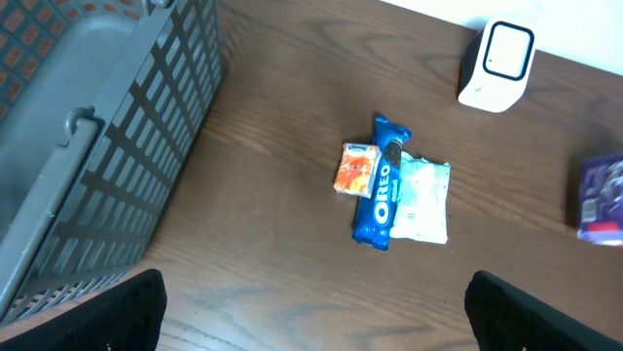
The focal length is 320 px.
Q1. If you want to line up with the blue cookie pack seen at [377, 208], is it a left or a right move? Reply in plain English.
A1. The side of the gripper that the blue cookie pack seen at [377, 208] is on is the right.

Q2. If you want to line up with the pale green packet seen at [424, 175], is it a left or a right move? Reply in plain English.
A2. The side of the gripper that the pale green packet seen at [424, 175] is on is the right.

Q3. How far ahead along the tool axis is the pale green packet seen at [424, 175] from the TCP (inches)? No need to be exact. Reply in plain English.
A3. The forward offset of the pale green packet seen at [424, 175] from the gripper's fingertips along the tool axis is 13 in.

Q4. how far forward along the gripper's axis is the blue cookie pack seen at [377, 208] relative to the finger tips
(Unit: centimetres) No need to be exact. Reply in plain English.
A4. Looking down the gripper's axis, the fingertips are behind the blue cookie pack seen at [377, 208] by 30 cm.

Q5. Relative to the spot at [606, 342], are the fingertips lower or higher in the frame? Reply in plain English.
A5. The fingertips are higher in the frame.

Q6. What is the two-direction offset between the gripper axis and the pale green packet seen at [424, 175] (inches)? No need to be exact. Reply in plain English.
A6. In the gripper's own frame, pointing the fingers straight at the pale green packet seen at [424, 175] calls for a shift of 6 in right and 5 in down.

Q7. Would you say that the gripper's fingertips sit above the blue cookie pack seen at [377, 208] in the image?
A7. No.

